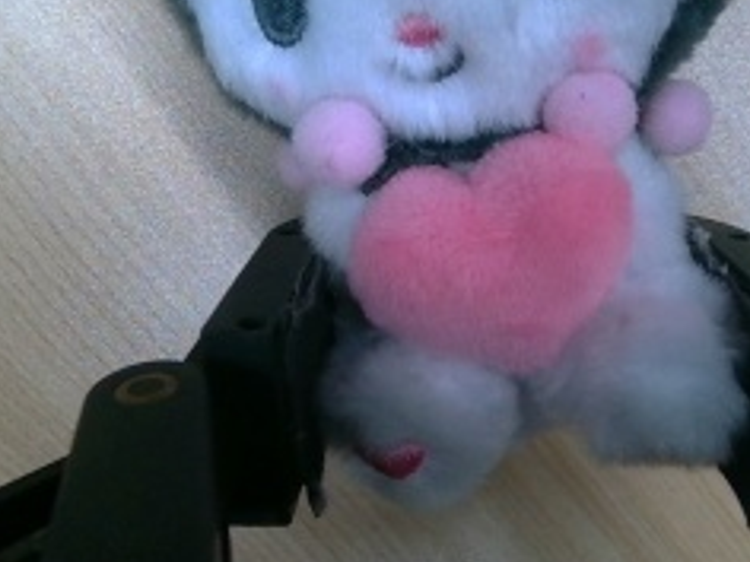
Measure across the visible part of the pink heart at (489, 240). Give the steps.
Real span ~ 2.3 cm
Opposite edges: (489, 157), (489, 363)
Span in pixels = 363 - 157 = 206 px
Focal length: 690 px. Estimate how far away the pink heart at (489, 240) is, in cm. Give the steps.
Depth = focal length * real span / span in pixels = 690 * 2.3 / 206 = 7.7 cm
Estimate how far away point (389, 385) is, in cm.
7.9
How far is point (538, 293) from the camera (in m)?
0.07
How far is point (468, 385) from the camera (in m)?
0.08
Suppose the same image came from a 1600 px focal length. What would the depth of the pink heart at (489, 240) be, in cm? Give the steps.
Depth = focal length * real span / span in pixels = 1600 * 2.3 / 206 = 17.9 cm
